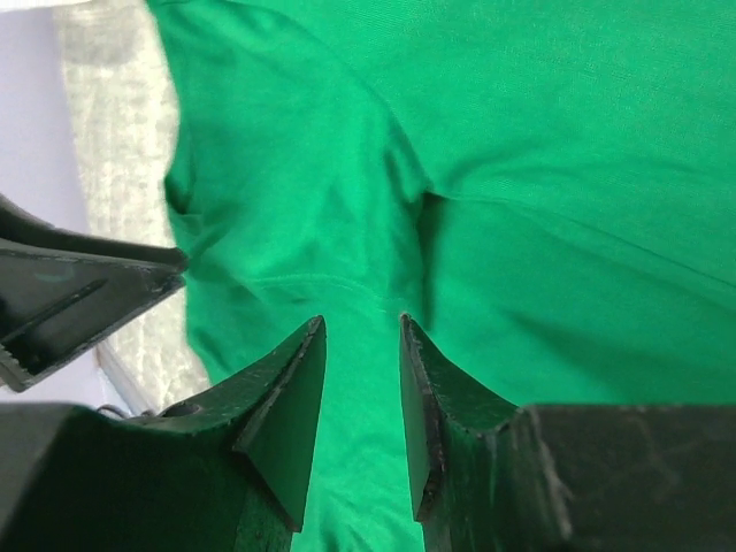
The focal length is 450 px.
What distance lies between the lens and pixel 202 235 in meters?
0.279

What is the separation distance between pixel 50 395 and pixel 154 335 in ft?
1.083

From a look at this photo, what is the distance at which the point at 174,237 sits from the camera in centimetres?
32.8

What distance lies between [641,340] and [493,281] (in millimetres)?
49

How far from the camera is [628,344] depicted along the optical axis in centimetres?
13.1

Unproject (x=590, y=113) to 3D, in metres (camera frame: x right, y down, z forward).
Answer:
(0.057, -0.043, 0.119)

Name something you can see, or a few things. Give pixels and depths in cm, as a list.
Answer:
- shirt (518,138): 13.2 cm

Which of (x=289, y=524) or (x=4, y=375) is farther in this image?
(x=4, y=375)

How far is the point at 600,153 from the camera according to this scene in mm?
120

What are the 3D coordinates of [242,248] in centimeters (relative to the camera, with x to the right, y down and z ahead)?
(-7.1, -1.3, 23.8)

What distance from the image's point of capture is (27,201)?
528 millimetres

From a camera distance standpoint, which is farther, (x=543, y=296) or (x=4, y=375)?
(x=4, y=375)

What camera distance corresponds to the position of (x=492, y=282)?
0.158 m

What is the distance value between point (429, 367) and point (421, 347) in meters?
0.014

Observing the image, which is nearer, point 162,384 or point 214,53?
point 214,53

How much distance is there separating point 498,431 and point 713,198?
0.099m

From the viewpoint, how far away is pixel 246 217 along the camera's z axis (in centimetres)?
23.9

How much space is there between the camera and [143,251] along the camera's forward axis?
0.895 feet
